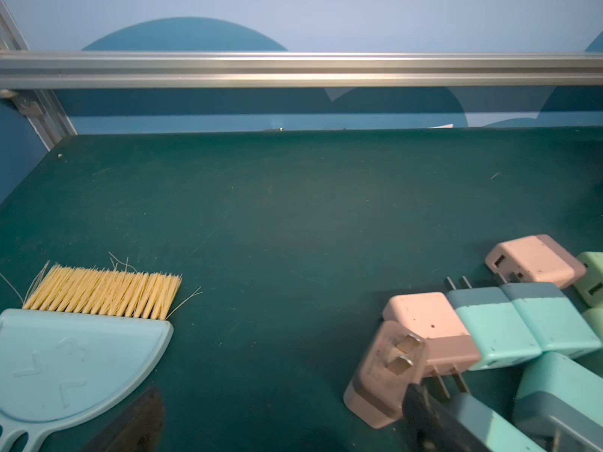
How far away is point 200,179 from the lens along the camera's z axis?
0.279 m

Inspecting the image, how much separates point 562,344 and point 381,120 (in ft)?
1.110

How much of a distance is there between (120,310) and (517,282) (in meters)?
0.290

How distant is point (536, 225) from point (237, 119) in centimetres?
37.5

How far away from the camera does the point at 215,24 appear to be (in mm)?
322

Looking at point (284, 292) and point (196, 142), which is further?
point (196, 142)

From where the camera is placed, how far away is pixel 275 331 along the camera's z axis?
0.558 feet

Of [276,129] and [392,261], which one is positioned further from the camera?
[276,129]

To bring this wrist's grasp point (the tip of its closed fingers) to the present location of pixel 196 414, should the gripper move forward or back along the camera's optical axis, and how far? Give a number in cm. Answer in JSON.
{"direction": "forward", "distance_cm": 4.2}

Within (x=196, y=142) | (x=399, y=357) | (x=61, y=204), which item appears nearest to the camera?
(x=399, y=357)

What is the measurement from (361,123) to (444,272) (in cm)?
27.0

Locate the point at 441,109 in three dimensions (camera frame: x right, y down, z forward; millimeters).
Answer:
(212, -167, 417)

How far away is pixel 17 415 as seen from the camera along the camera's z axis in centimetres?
12.1

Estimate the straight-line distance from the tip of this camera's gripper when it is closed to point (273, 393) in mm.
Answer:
66

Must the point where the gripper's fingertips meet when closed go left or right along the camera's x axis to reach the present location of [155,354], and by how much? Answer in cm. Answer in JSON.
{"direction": "left", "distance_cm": 8.5}

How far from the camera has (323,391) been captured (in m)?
0.148

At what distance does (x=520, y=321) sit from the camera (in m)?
0.163

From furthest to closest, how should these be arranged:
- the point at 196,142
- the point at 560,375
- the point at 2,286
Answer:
the point at 196,142, the point at 2,286, the point at 560,375

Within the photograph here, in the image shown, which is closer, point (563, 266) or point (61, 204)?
point (563, 266)

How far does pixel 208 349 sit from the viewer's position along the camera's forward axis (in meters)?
0.159

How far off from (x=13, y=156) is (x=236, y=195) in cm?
30.3

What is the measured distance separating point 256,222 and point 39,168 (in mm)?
278

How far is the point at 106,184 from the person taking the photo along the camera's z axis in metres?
0.266

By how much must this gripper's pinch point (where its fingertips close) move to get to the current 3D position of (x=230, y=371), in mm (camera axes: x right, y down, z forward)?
(-38, 30, 59)

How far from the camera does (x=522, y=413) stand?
144 mm

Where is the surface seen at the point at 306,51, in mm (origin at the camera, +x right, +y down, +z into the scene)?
(5, -219, 355)

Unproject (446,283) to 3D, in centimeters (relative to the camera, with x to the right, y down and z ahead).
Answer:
(11.4, 4.4, 20.7)
